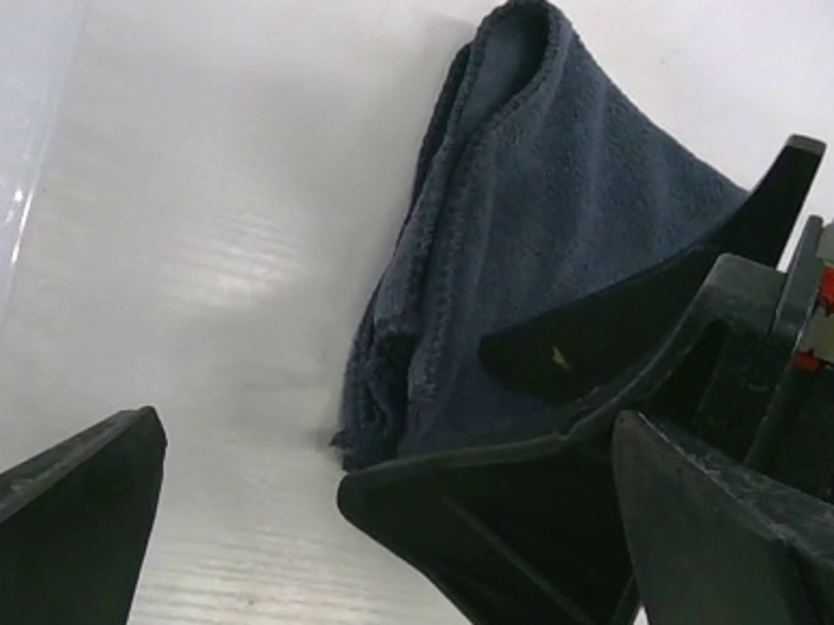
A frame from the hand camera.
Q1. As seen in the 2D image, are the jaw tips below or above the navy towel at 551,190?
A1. In the 2D image, the jaw tips are below the navy towel at 551,190.

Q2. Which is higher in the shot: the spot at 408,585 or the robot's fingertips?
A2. In the shot, the robot's fingertips appear higher than the spot at 408,585.

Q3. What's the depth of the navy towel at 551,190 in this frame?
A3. 27.6 cm from the camera.

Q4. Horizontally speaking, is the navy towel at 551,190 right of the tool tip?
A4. yes

